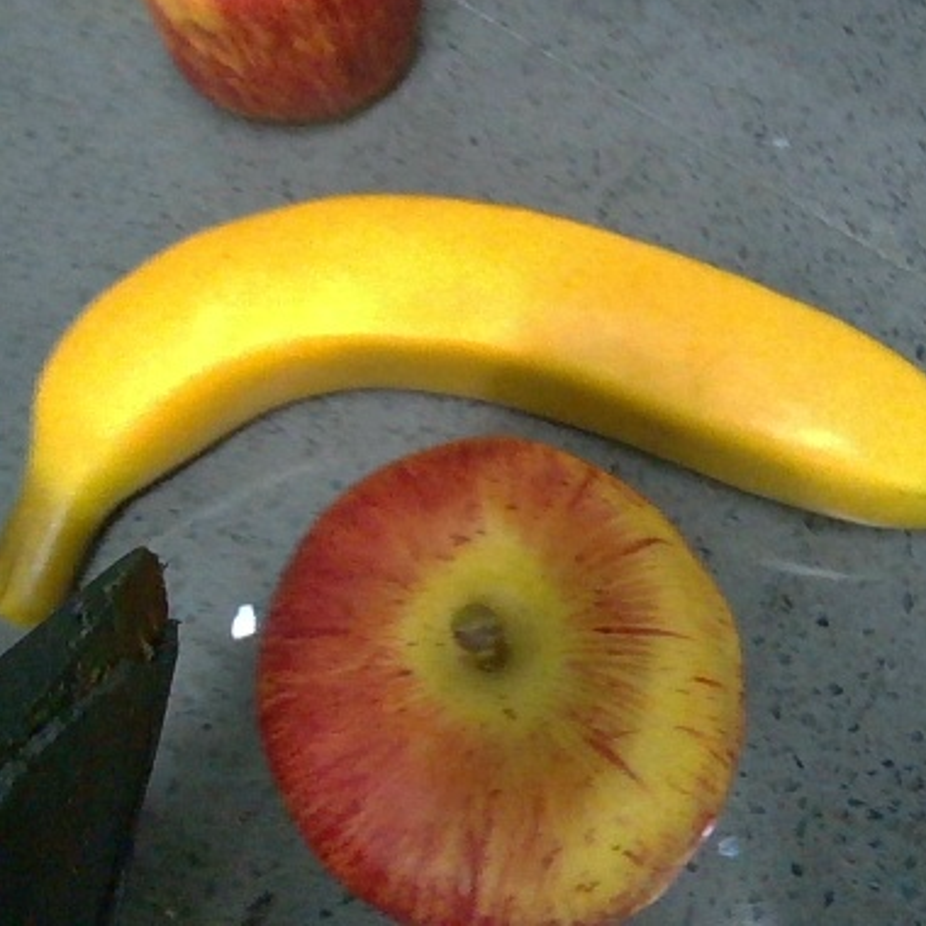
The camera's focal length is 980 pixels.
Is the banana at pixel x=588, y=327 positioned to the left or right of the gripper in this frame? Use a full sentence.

In this image, the banana at pixel x=588, y=327 sits on the gripper's right.

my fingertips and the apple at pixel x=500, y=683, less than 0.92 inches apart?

no

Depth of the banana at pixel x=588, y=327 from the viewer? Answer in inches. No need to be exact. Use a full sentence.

The z-distance from the camera to the banana at pixel x=588, y=327 is 7 inches.

